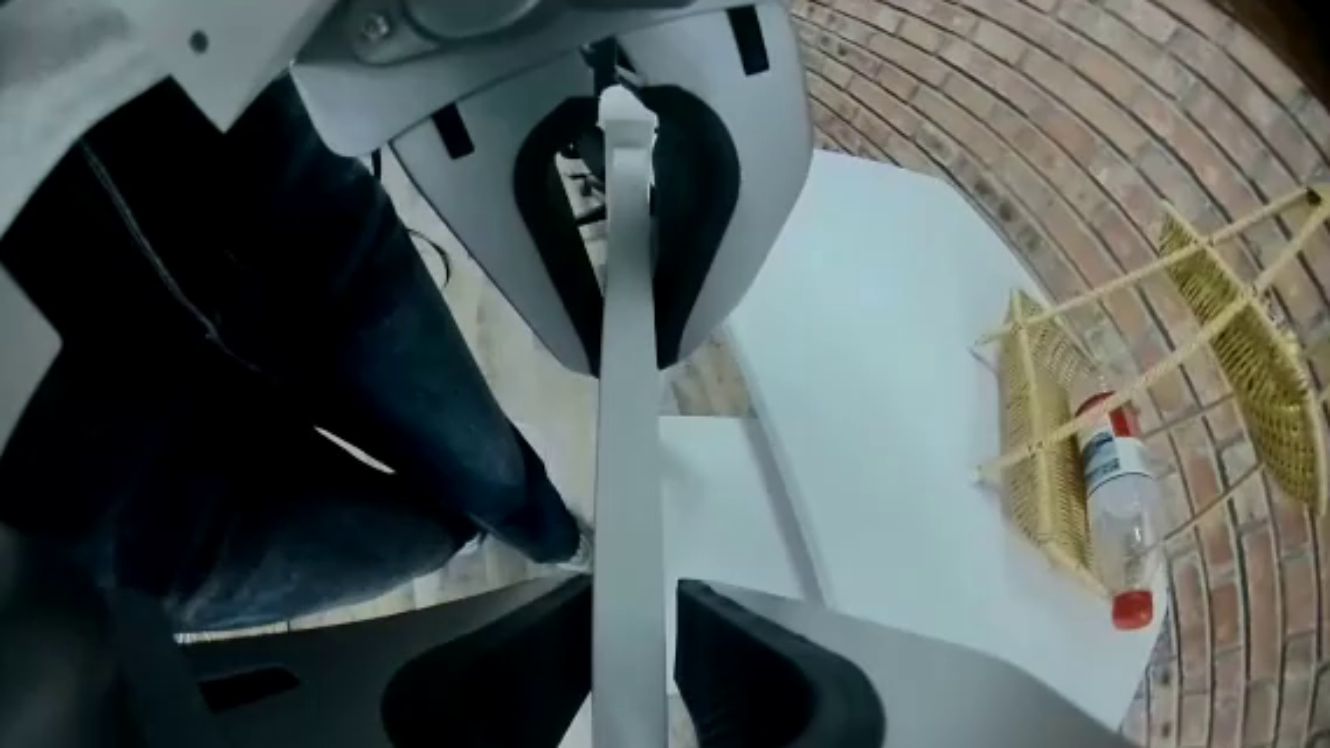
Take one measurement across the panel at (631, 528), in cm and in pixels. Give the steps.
True size ≈ 1.8 cm
Opposite edges: (594, 528), (662, 528)
Size in the image = 662 − 594 = 68 px
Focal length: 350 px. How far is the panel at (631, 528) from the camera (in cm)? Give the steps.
Distance from the camera = focal length × true size / size in the image = 350 × 1.8 / 68 = 9.3 cm
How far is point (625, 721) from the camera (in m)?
0.07
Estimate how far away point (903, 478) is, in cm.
19.6
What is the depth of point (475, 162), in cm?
6.7
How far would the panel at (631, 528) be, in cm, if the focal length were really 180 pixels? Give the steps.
Distance from the camera = focal length × true size / size in the image = 180 × 1.8 / 68 = 4.8 cm
